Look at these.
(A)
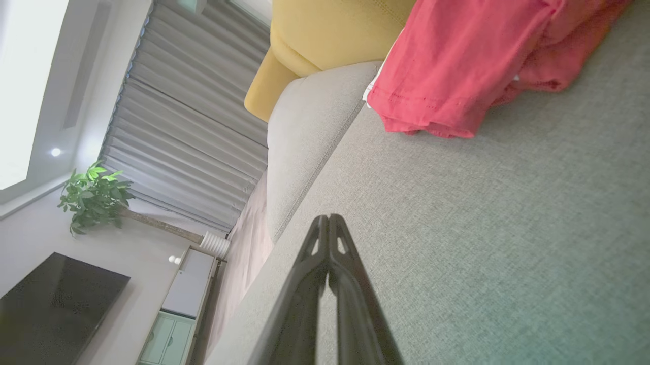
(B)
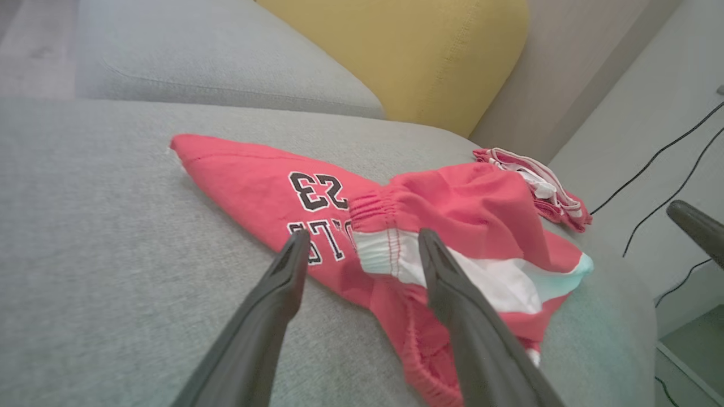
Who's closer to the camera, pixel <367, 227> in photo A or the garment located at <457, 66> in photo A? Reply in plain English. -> Pretty sure it's the garment located at <457, 66> in photo A.
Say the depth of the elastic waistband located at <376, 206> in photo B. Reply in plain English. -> The camera is 11.6 cm from the elastic waistband located at <376, 206> in photo B.
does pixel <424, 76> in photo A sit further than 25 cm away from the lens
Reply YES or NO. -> NO
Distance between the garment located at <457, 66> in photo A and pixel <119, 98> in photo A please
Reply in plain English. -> Around 419.1 cm, point to point.
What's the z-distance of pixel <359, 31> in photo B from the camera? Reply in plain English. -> Depth: 76.3 cm.
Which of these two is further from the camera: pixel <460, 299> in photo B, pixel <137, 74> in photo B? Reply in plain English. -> That's pixel <137, 74> in photo B.
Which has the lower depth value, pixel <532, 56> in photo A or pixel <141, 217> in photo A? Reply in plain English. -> It's pixel <532, 56> in photo A.
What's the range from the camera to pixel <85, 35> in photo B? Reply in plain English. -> Around 39.3 cm.
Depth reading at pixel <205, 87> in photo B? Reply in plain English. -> Approximately 40.2 cm.
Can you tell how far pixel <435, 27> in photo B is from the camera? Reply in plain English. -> It's about 60.5 cm away.
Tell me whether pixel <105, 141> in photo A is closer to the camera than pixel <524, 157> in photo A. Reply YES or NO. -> NO
